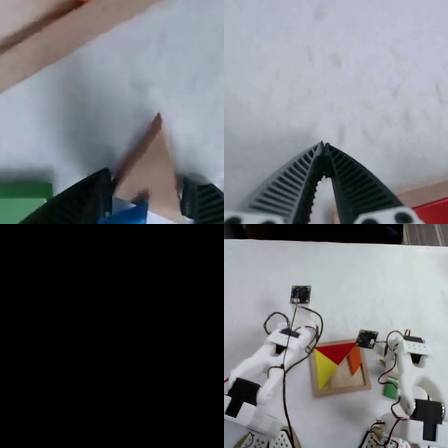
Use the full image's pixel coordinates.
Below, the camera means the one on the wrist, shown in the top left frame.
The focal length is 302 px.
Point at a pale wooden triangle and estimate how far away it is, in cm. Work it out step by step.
Location: (155, 163)
Opposite edges: (117, 180), (175, 169)
Span in the image = √((175 - 117)² + (180 - 169)²) = 59 px
Actual span ≈ 2.2 cm
Distance from the camera = focal length × actual span / span in the image = 302 × 2.2 / 59 = 11.3 cm
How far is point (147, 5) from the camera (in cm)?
8.4
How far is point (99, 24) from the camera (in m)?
0.086
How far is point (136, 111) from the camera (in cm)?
10.5
